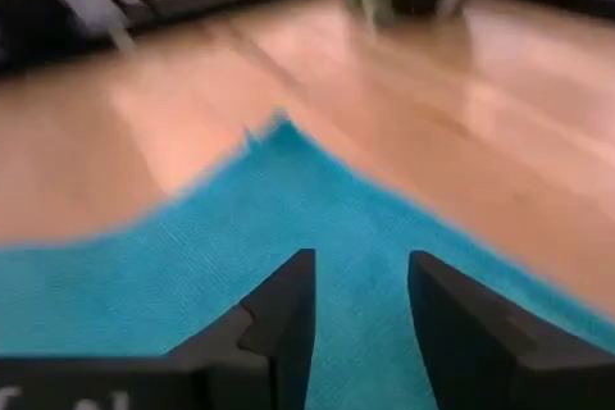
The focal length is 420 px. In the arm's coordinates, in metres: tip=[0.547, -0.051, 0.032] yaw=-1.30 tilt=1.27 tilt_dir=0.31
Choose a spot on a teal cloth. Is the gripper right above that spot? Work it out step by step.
Teal cloth: pixel (114, 294)
Going straight down, the gripper lands at: (380, 342)
Offset right in the picture ≈ -0.095 m
Offset up in the picture ≈ 0.022 m
Picture right, in the arm's axes = (cos(yaw), sin(yaw)) = (cos(-1.30), sin(-1.30)) = (0.267, -0.964)
Picture up, in the arm's axes = (-sin(yaw), cos(yaw)) = (0.964, 0.267)
Move = offset right × picture right + offset up × picture up = -0.095 × (0.267, -0.964) + 0.022 × (0.964, 0.267) = (-0.004, 0.097) m
New position = tip + move = (0.547, -0.051) + (-0.004, 0.097) = (0.543, 0.046) m
Length of the move = √((-0.004)² + 0.097²) = 0.097 m
Lined up (within 0.02 m)? 0.097 ≥ 0.02, so no
